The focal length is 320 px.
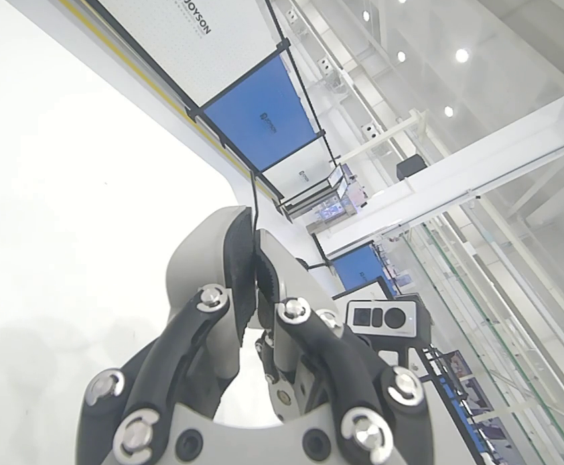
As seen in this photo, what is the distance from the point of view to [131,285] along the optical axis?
0.980 feet

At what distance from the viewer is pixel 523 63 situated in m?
3.412

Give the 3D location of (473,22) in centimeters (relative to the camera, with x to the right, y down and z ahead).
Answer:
(218.9, -241.7, 364.6)

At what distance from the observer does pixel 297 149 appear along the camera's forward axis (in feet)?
11.771

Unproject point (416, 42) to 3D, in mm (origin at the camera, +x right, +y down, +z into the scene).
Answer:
(1913, -2719, 4504)

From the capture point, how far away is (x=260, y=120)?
2.977m

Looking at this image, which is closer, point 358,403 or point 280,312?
point 358,403

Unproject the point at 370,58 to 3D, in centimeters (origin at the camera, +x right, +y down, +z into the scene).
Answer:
(151.5, -300.2, 537.6)

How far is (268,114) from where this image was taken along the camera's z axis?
9.717ft

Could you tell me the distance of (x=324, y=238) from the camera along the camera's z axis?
4.221m

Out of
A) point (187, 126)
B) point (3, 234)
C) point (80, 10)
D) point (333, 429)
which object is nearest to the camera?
point (333, 429)

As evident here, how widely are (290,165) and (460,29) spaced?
2.597 meters

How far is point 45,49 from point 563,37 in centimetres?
436.5

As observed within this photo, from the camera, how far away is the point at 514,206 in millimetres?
4360

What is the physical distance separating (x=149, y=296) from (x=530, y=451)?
18.789 feet

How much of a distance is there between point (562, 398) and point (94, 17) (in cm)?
649.9

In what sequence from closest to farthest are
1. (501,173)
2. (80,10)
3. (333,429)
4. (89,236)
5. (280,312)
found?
1. (333,429)
2. (280,312)
3. (89,236)
4. (80,10)
5. (501,173)

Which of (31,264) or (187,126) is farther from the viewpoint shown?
(187,126)

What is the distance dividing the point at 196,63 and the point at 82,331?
243.7 cm

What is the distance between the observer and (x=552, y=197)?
3916 millimetres

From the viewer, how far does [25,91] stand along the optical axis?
0.913 ft

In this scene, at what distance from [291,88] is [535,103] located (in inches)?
107.19
